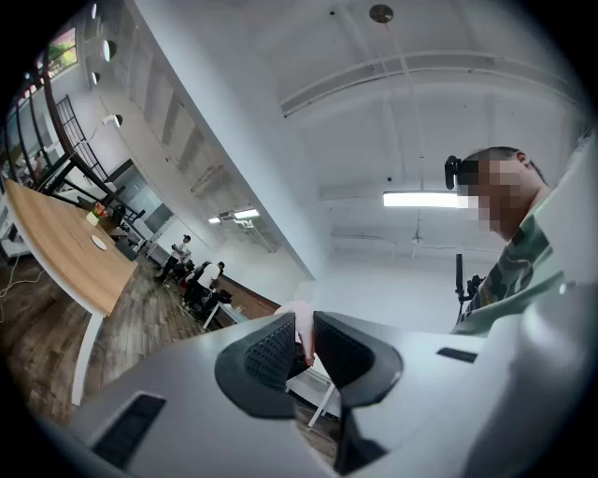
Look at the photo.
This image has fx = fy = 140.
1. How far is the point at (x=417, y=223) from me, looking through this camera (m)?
About 2.08 m from the camera.
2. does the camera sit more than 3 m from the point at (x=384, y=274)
no
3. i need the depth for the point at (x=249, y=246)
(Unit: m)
5.37 m.
